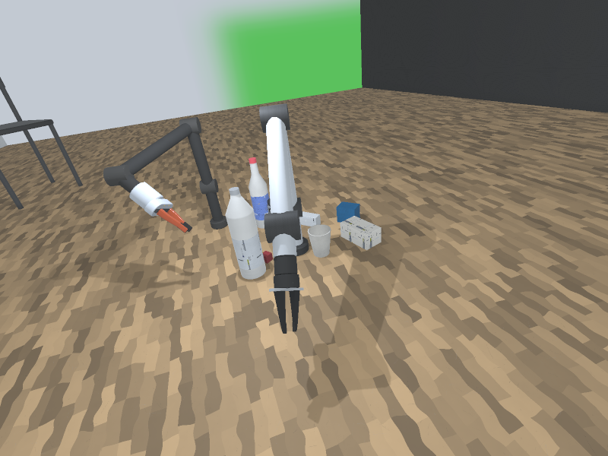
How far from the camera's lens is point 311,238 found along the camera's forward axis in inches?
42.40

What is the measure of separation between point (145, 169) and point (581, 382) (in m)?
2.653

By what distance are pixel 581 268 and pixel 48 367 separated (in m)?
1.513

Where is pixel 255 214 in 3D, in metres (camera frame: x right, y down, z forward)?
(-0.208, -0.057, 1.335)

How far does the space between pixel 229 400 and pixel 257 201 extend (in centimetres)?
78.6

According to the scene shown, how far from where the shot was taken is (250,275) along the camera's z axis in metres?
1.040

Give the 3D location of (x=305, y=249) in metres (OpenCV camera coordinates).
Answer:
(0.004, 0.079, 1.135)

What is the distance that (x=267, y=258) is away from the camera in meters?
1.111

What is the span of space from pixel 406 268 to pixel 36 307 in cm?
124.5

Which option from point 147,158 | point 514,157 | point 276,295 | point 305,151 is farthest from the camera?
point 305,151

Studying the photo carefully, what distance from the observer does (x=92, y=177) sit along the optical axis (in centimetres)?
240.5

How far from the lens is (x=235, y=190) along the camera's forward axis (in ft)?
3.032

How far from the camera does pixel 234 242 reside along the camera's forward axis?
0.988 metres

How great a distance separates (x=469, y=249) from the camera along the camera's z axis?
1052mm

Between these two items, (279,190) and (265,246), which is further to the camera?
(265,246)

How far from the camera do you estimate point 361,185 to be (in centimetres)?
165.4

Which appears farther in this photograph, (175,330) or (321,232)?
(321,232)
